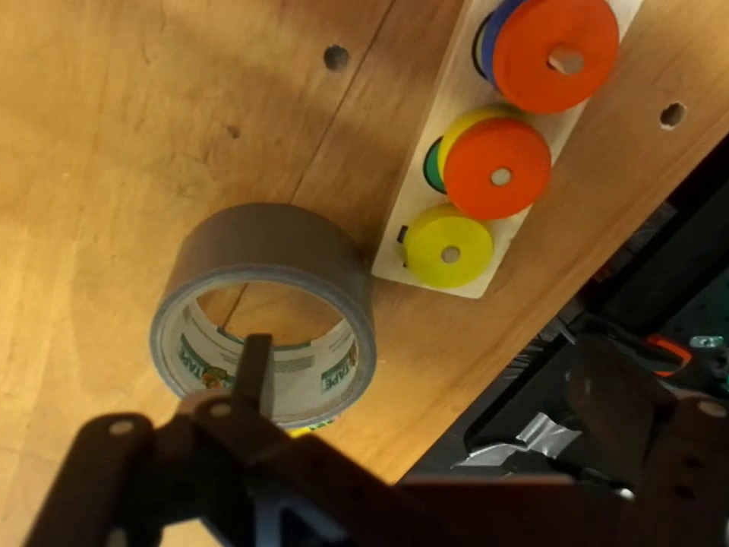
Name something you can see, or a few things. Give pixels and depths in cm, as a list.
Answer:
- grey tape roll [278, 235]: 21.6 cm

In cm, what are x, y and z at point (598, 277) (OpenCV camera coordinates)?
(18.6, 0.3, 46.3)

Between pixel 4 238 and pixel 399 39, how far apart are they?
7.48 inches

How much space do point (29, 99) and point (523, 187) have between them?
0.188m

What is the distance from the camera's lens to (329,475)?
8.8cm

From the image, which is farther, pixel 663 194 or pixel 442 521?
pixel 663 194

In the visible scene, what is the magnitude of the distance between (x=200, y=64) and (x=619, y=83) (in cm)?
15.8

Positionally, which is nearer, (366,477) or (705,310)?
(366,477)

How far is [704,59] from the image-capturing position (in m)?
0.217

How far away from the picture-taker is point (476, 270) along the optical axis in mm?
237

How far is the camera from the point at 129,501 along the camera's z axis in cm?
8.8

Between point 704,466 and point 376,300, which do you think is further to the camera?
point 376,300

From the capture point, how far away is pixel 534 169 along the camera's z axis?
20.0 centimetres

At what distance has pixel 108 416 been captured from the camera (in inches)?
4.10

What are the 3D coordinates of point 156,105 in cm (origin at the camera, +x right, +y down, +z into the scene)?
(-8.1, -6.5, 21.1)

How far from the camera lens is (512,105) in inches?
8.11

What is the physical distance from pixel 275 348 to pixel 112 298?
0.083 meters

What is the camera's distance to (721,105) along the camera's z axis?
228mm
